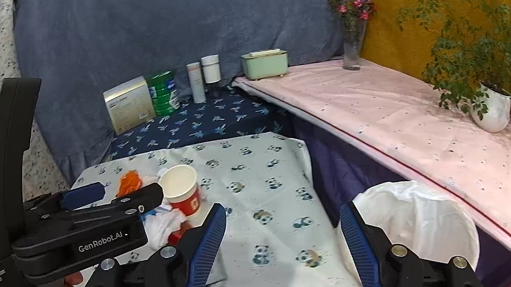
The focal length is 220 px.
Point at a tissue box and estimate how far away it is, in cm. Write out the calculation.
Pixel: (267, 63)
Edges: (243, 67), (287, 60)
Size in the image = sqrt((287 - 243)^2 + (67 - 60)^2) = 45 px
Actual size: about 19.5 cm
Depth = focal length * actual size / size in the image = 220 * 19.5 / 45 = 95.3 cm
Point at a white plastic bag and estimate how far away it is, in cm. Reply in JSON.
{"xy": [418, 217], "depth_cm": 35.9}
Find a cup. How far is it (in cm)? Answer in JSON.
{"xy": [178, 183], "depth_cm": 33.2}
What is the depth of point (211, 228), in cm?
9.4
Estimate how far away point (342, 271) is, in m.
0.27
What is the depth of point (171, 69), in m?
0.87
